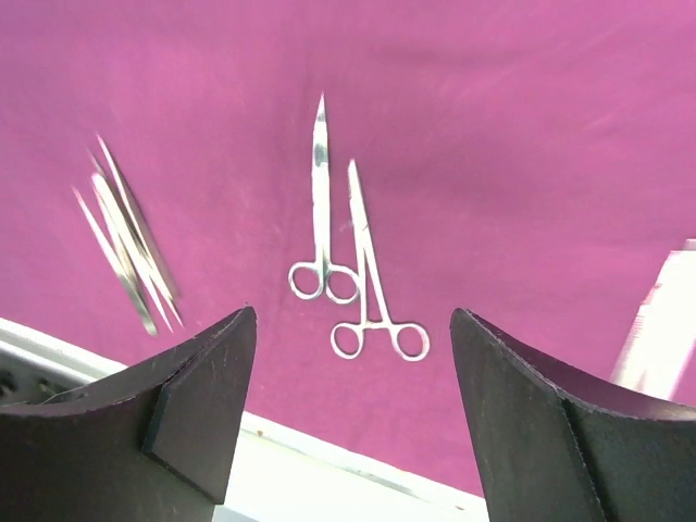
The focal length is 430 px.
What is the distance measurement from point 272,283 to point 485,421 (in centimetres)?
22.5

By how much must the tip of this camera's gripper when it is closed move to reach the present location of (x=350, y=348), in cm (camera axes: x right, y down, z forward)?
(-0.3, 4.1, 16.3)

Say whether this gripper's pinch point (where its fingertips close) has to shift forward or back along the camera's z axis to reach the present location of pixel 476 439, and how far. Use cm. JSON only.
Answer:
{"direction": "back", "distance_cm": 2.9}

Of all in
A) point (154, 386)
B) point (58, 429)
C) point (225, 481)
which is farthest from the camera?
point (225, 481)

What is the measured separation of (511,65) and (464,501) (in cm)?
30.9

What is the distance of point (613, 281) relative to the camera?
246 millimetres

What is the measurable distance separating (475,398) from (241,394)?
0.07m

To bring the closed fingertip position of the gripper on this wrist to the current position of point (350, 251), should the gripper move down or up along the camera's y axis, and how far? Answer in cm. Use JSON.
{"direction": "up", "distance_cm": 2.9}

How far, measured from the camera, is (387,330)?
0.981 feet

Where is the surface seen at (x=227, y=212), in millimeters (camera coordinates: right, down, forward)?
(-92, -39, 304)

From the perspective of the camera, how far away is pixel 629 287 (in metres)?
0.24

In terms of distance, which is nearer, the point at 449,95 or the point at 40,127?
the point at 449,95

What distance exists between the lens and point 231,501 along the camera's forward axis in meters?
0.41

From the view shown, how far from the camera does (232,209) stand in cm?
30.2

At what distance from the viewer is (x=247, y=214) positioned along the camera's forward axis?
299mm

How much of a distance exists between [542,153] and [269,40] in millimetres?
173

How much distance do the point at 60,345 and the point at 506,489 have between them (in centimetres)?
44.5

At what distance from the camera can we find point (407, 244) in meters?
0.27

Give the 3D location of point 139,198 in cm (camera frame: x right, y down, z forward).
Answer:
(-16.4, -5.2, 32.1)

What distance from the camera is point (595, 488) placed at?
0.208 ft

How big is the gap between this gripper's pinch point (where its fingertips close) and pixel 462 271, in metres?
0.14

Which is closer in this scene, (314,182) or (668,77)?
(668,77)

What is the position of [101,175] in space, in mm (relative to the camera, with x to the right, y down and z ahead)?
(-195, -70, 324)

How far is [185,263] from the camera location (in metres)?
0.33

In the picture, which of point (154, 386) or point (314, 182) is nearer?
point (154, 386)

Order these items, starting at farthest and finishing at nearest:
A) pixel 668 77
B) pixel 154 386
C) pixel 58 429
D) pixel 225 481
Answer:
pixel 668 77
pixel 225 481
pixel 154 386
pixel 58 429

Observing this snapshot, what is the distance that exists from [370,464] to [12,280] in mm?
366
